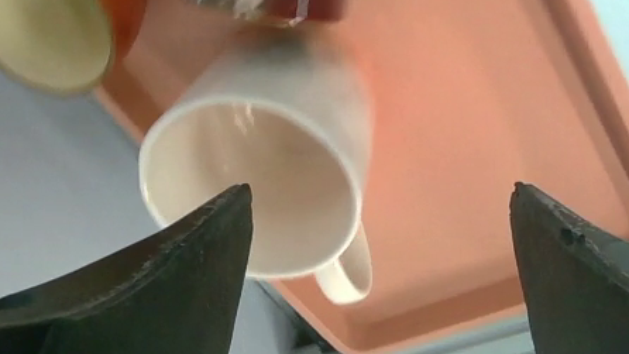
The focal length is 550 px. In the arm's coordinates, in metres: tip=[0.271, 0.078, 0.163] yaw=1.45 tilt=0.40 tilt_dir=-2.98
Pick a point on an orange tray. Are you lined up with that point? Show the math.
Orange tray: pixel (501, 89)
Going straight down, the gripper lands at: (417, 33)
Offset right in the picture ≈ 0.043 m
Offset up in the picture ≈ -0.029 m
Picture right, in the arm's axes = (cos(yaw), sin(yaw)) = (cos(1.45), sin(1.45)) = (0.121, 0.993)
Picture up, in the arm's axes = (-sin(yaw), cos(yaw)) = (-0.993, 0.121)
Move = offset right × picture right + offset up × picture up = 0.043 × (0.121, 0.993) + (-0.029) × (-0.993, 0.121) = (0.034, 0.039) m
New position = tip + move = (0.271, 0.078) + (0.034, 0.039) = (0.305, 0.117) m
Length of the move = √(0.034² + 0.039²) = 0.052 m
Lined up (within 0.02 m)? 0.052 ≥ 0.02, so no
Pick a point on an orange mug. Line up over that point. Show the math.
Orange mug: pixel (52, 4)
Going straight down, the gripper lands at: (417, 33)
Offset right in the picture ≈ -0.145 m
Offset up in the picture ≈ 0.027 m
Picture right, in the arm's axes = (cos(yaw), sin(yaw)) = (cos(1.45), sin(1.45)) = (0.121, 0.993)
Picture up, in the arm's axes = (-sin(yaw), cos(yaw)) = (-0.993, 0.121)
Move = offset right × picture right + offset up × picture up = -0.145 × (0.121, 0.993) + 0.027 × (-0.993, 0.121) = (-0.044, -0.141) m
New position = tip + move = (0.271, 0.078) + (-0.044, -0.141) = (0.227, -0.063) m
Length of the move = √((-0.044)² + (-0.141)²) = 0.148 m
Lined up before moving (within 0.02 m)? 0.148 ≥ 0.02, so no
